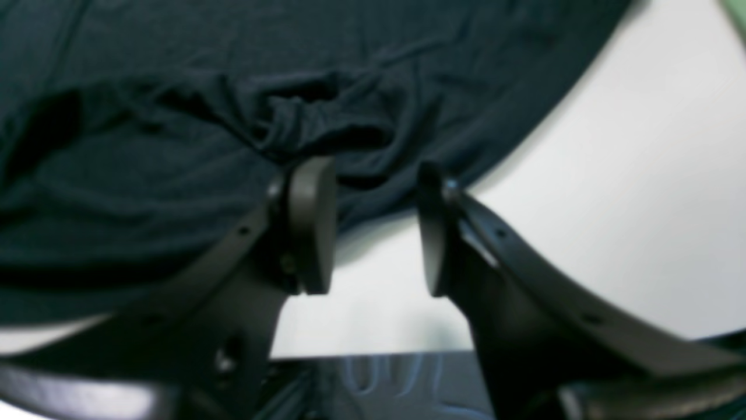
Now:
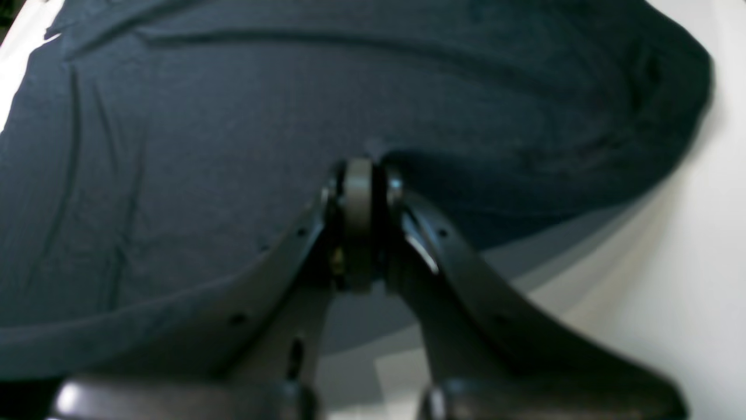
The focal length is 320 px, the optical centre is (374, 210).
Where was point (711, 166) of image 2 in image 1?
[654, 19]
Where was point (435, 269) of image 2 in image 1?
on the gripper
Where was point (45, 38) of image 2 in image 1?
out of view
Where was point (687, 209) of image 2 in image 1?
[633, 42]
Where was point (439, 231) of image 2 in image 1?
on the gripper
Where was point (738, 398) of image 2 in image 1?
[644, 157]
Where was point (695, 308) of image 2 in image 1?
[626, 102]
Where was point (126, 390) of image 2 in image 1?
on the gripper
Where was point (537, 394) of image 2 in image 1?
on the gripper
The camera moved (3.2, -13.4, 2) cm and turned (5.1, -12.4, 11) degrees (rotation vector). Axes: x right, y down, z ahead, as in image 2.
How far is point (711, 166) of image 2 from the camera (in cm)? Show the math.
Match in image 1: (654, 19)
Lens distortion: small
With the camera's turn undone = (654, 19) rotated by (-5.1, 12.4, -11) degrees = (729, -47)
Disparity in y = -47 - 166 = -213 px
Pixels from centre = -47 - 210 = -257 px
Depth = (focal length * move down - pixels from centre * move ahead) / disparity = (320 * (-13.4) - (-257) * 2) / (-213) = (-4288 - (-514)) / (-213) = -3774 / (-213) = 17.7 cm
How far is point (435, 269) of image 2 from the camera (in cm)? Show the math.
Match in image 1: it moves with the camera, so can't triangulate
Estimated depth ≈ 7.4 cm
